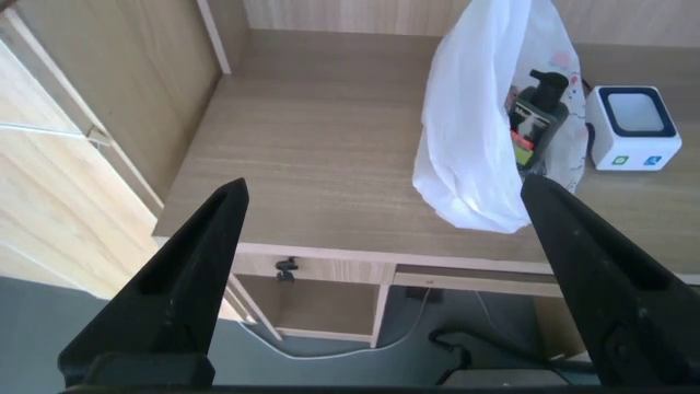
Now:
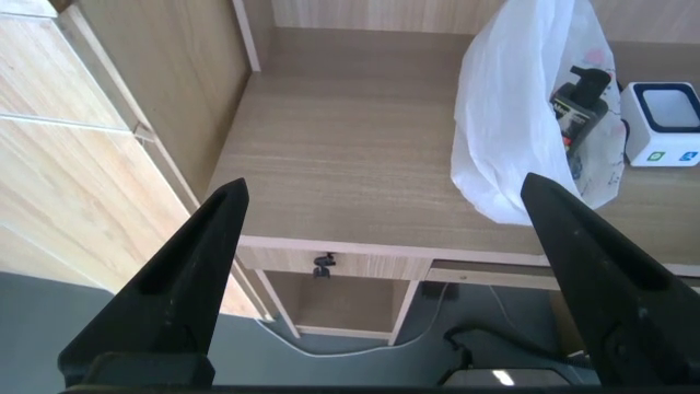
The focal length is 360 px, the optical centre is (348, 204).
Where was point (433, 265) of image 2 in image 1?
[398, 270]
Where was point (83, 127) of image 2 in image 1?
[36, 131]
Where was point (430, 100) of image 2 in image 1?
[399, 103]
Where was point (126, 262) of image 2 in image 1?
[101, 264]
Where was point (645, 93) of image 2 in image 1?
[610, 97]
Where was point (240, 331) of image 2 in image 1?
[224, 332]
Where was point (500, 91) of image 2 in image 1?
[458, 95]
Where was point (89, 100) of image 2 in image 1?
[37, 104]
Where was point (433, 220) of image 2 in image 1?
[393, 224]
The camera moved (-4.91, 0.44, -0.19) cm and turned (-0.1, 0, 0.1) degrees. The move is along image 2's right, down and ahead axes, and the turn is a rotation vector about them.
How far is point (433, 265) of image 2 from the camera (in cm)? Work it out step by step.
Match in image 1: (398, 270)
Lens distortion: small
With the camera's turn undone = (398, 270) rotated by (0.1, 0, -0.1) degrees = (398, 269)
Shift in x = 398 - 433 = -35 px
Pixels from centre = 398 - 348 = 50 px
Depth = (focal length × move right - pixels from centre × move ahead) / shift = (360 × (-4.91) - 50 × (-0.19)) / (-35) = (-1767.6 - (-9.5)) / (-35) = -1758.1 / (-35) = 50.2 cm
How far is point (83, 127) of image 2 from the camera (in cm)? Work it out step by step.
Match in image 1: (36, 131)
Lens distortion: small
With the camera's turn undone = (36, 131) rotated by (0.1, 0, -0.1) degrees = (36, 131)
Shift in x = 36 - 83 = -47 px
Pixels from centre = 36 - 348 = -312 px
Depth = (focal length × move right - pixels from centre × move ahead) / shift = (360 × (-4.91) - (-312) × (-0.19)) / (-47) = (-1767.6 - 59.28) / (-47) = -1826.88 / (-47) = 38.9 cm
